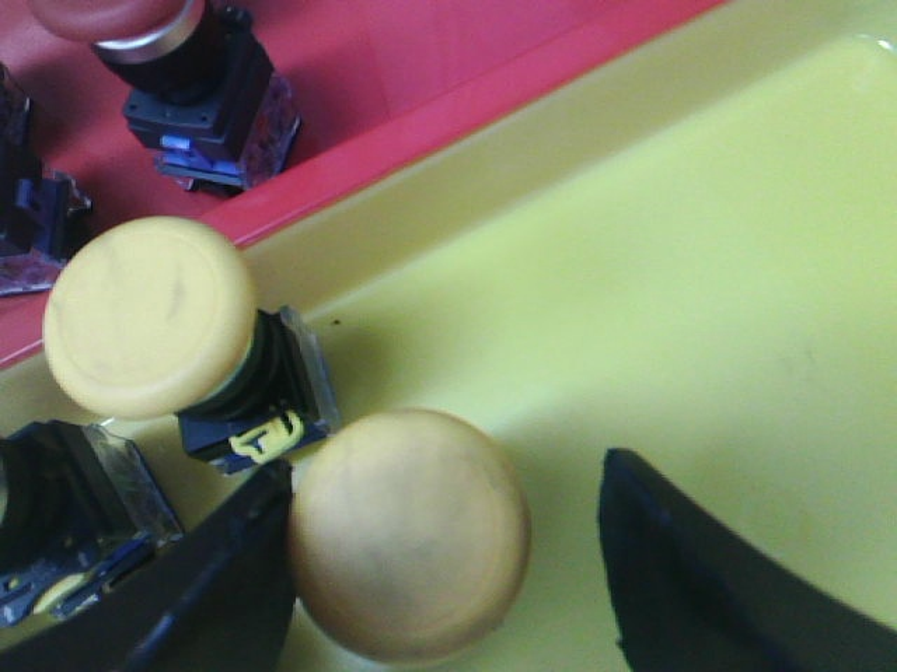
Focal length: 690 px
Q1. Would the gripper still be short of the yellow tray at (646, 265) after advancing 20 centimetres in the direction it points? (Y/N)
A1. N

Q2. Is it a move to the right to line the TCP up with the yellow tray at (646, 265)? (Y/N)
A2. Y

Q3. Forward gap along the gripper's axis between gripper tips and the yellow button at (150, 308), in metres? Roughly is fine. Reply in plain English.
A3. To be level with the yellow button at (150, 308), the gripper must still advance 0.02 metres.

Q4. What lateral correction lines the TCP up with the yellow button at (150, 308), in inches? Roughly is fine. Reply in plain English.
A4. The horizontal offset in the image from the tool tip to the yellow button at (150, 308) is 2 inches to the left.

